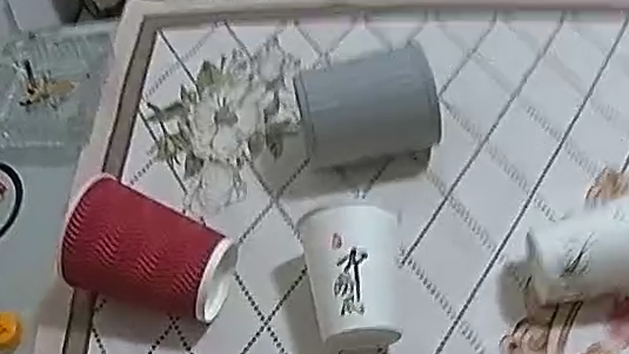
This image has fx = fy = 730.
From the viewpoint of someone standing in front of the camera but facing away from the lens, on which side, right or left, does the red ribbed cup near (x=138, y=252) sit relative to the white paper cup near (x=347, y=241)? left
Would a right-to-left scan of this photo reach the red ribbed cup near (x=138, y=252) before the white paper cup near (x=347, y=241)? no
